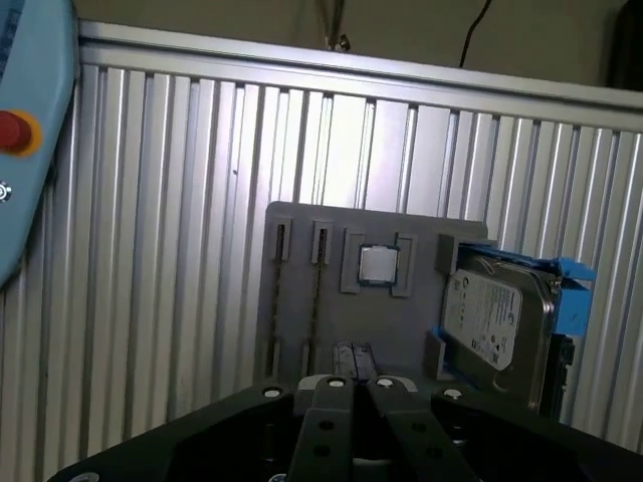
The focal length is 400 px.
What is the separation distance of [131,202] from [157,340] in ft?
0.430

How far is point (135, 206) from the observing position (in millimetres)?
359

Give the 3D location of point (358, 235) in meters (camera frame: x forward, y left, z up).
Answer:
(0.356, -0.032, 0.009)

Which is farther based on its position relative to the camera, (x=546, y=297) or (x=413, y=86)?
(x=413, y=86)

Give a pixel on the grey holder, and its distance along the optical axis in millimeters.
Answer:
(302, 226), 358 millimeters

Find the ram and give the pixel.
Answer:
[316, 295]

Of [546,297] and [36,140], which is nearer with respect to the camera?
[546,297]

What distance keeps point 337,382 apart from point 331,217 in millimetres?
250

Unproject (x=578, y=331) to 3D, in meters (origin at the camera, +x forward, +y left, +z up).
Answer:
(0.223, -0.145, -0.049)

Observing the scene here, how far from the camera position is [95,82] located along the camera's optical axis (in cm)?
34.7

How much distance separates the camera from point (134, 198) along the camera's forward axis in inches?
14.10

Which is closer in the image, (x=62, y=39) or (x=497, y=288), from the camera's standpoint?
(x=497, y=288)

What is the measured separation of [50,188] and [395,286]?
32.5 centimetres

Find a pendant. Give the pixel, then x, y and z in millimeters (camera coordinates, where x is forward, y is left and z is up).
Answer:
[30, 151], at (319, 237, 77)

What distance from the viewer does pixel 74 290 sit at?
1.193 feet

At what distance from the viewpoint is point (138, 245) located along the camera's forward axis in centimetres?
36.4

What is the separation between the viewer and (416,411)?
95 millimetres

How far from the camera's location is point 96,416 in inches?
14.86

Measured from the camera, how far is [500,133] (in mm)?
368

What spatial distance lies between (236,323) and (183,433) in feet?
0.959
